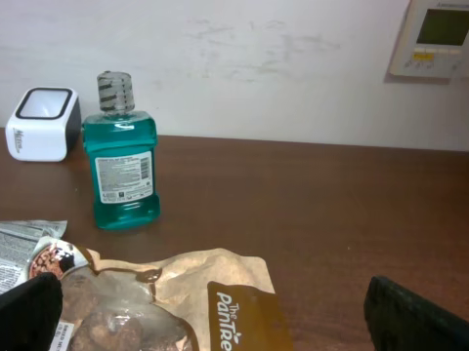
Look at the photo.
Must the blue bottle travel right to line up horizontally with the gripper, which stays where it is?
yes

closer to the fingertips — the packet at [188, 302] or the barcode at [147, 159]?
the packet

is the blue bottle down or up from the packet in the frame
up

